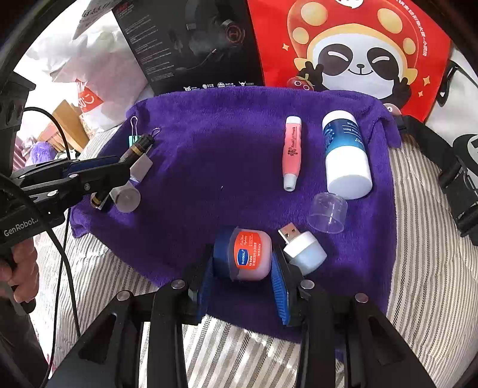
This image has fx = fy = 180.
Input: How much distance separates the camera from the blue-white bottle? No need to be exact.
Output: 11 cm
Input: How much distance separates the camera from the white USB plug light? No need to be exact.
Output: 10 cm
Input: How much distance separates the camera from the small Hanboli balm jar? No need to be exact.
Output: 10 cm
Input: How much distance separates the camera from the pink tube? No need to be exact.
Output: 15 cm
